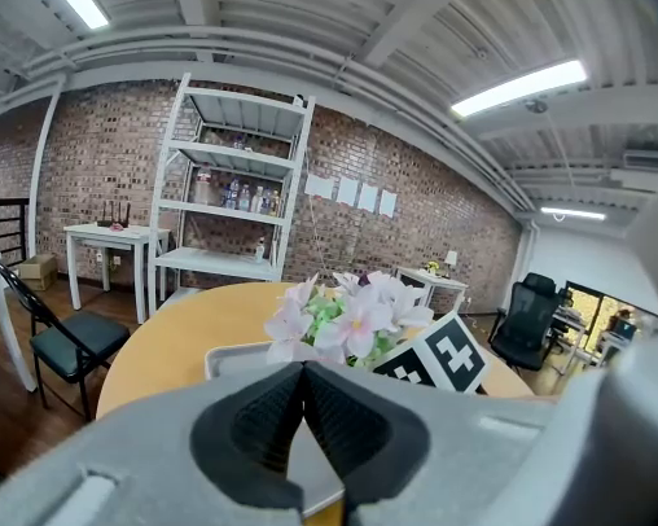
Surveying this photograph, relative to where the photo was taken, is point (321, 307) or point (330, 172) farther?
point (330, 172)

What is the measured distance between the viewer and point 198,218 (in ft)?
5.345

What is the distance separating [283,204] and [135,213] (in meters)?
1.520

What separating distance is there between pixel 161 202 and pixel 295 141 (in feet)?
4.267

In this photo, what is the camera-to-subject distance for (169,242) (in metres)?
1.561

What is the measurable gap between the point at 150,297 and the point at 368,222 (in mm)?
2267

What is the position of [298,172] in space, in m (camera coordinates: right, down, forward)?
(-0.203, -0.635, 1.296)

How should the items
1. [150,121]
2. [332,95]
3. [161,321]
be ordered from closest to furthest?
[161,321]
[150,121]
[332,95]

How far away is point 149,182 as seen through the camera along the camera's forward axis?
4.485 feet

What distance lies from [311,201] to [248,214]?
913mm

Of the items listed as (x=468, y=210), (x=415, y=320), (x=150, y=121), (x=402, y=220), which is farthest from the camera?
(x=468, y=210)

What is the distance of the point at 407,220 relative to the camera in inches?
98.60

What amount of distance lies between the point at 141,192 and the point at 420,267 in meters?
3.514

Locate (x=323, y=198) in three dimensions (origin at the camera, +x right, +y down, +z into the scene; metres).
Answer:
(-0.055, -0.690, 2.053)

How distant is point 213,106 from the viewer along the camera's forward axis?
1.152 metres

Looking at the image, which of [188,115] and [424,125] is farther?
[424,125]

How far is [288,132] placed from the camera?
64.41 inches

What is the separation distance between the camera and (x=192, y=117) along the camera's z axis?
1383 millimetres

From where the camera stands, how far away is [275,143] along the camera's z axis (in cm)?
174.6

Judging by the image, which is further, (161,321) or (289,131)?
(289,131)

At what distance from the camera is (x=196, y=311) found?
1.354 ft

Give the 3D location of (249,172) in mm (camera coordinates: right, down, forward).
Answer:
(-741, -871, 1681)

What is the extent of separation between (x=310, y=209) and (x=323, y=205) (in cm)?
15.0
